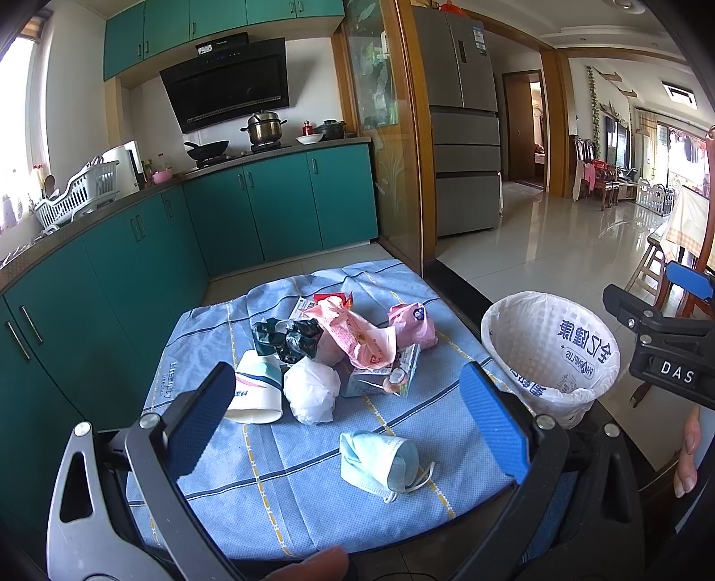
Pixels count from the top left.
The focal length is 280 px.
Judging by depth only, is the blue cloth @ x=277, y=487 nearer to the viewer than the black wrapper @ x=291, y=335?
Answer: Yep.
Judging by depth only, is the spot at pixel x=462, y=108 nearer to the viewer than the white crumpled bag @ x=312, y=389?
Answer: Nope.
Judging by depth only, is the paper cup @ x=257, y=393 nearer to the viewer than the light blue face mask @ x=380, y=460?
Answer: Nope.
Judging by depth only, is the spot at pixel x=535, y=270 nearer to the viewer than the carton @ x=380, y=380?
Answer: Nope.
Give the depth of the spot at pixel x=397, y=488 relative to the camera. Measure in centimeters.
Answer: 19.9
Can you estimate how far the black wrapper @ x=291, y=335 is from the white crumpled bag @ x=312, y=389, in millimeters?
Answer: 66
